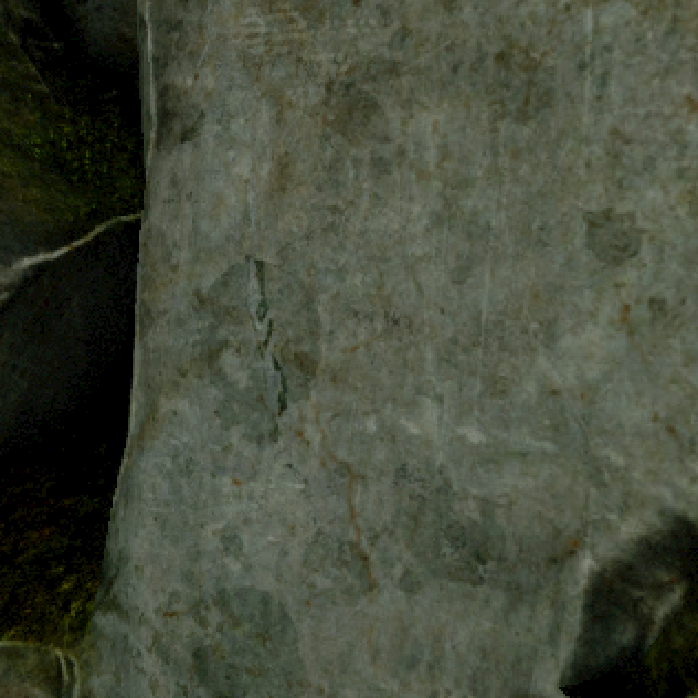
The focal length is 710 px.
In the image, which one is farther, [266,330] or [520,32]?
[266,330]

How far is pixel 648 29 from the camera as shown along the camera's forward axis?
848 mm

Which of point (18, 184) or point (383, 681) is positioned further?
point (18, 184)

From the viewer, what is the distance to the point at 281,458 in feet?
3.88

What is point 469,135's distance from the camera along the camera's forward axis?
978mm

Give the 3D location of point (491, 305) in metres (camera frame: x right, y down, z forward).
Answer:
(0.20, -0.07, 1.00)

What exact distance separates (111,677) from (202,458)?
17.2 inches

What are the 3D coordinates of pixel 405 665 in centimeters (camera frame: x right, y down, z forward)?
(8, 44, 110)

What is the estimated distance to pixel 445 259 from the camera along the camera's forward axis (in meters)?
1.02

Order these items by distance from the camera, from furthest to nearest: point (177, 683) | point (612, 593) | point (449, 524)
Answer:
point (177, 683) > point (449, 524) > point (612, 593)

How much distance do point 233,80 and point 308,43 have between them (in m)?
0.16

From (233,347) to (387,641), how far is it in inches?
19.9

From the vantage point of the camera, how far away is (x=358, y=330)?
1103 millimetres

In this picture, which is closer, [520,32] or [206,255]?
[520,32]

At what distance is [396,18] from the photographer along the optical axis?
100 centimetres

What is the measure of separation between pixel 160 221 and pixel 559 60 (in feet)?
2.46

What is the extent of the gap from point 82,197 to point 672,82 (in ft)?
5.09

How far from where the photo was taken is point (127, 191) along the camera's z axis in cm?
208

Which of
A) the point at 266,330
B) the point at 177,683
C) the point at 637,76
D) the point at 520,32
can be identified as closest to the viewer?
the point at 637,76

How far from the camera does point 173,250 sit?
1.26 metres

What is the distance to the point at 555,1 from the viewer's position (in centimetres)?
89

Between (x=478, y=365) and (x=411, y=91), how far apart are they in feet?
1.36

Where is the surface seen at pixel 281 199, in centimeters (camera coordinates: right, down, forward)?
(-11, -25, 114)
